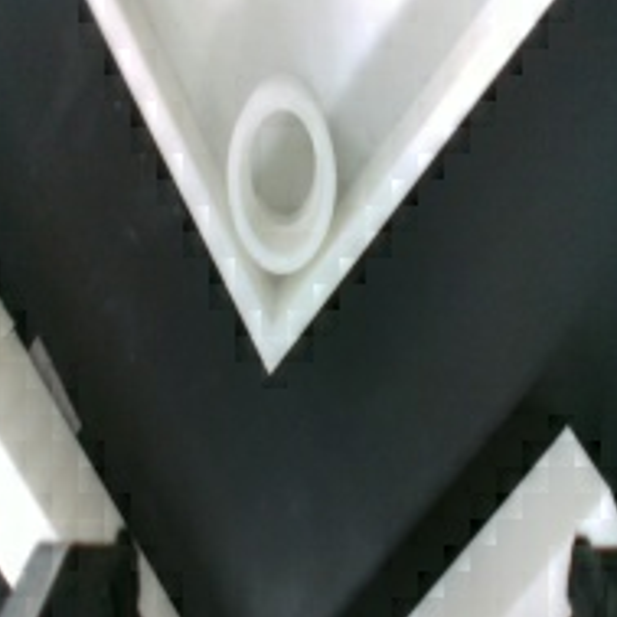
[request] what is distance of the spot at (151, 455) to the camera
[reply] 7.8 inches.
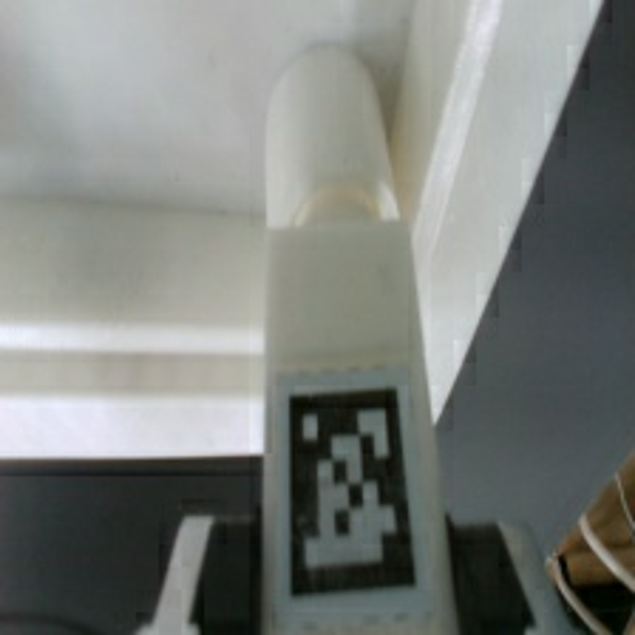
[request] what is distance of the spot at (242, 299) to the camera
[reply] 5.2 inches.
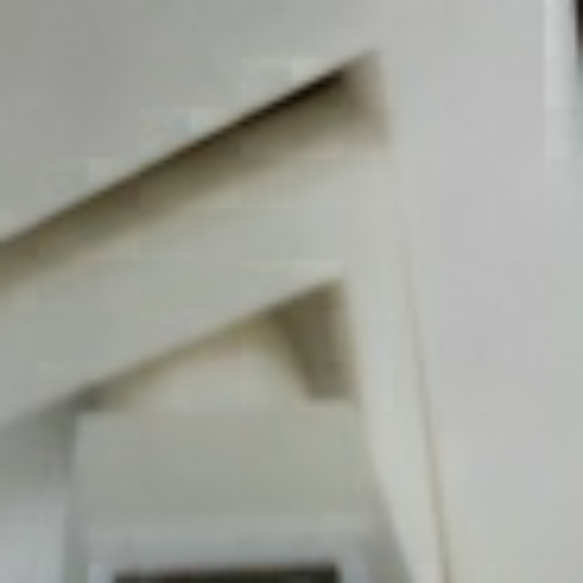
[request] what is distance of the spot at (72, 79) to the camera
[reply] 4.0 inches.
